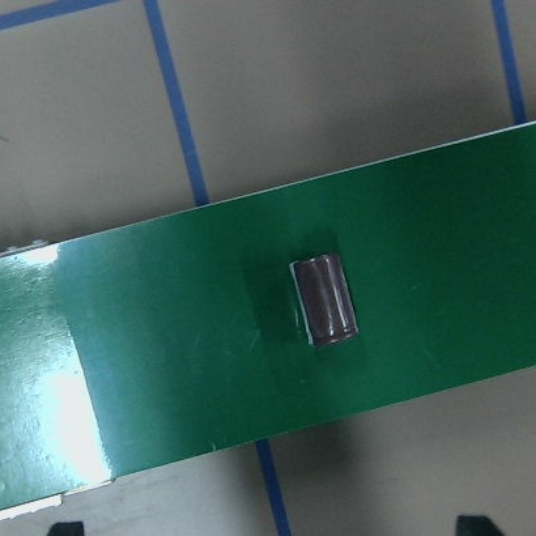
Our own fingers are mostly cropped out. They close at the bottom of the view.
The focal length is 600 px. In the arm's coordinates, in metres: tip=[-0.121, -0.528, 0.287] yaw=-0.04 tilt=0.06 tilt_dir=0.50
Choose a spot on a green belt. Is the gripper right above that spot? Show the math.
Green belt: pixel (81, 362)
Going straight down, the gripper lands at: (219, 381)
Gap right in the image ≈ -0.085 m
Gap up in the image ≈ 0.014 m
Image right, in the arm's axes = (cos(yaw), sin(yaw)) = (cos(-0.04), sin(-0.04)) = (0.999, -0.040)
Image up, in the arm's axes = (-sin(yaw), cos(yaw)) = (0.040, 0.999)
Move = gap right × image right + gap up × image up = -0.085 × (0.999, -0.040) + 0.014 × (0.040, 0.999) = (-0.084, 0.017) m
New position = tip + move = (-0.121, -0.528) + (-0.084, 0.017) = (-0.205, -0.511) m
Distance to move = √((-0.084)² + 0.017²) = 0.086 m
Lined up (within 0.02 m)? 0.086 ≥ 0.02, so no
